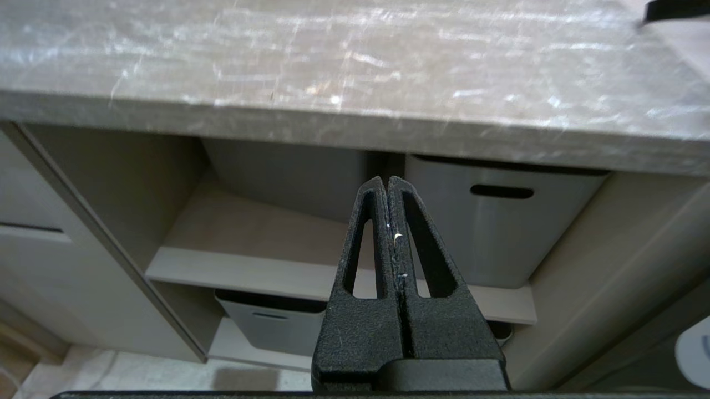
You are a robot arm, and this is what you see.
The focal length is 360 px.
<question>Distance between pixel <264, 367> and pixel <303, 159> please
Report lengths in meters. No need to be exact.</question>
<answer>0.63 meters</answer>
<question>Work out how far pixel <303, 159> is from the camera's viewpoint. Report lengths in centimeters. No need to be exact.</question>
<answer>62 centimeters</answer>
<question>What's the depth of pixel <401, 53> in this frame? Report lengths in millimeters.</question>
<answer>351 millimeters</answer>
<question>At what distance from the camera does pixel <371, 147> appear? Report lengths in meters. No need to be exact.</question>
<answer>0.30 meters</answer>
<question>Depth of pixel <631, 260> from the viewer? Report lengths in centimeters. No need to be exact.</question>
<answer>41 centimeters</answer>
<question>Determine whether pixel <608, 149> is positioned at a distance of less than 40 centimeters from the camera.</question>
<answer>yes</answer>
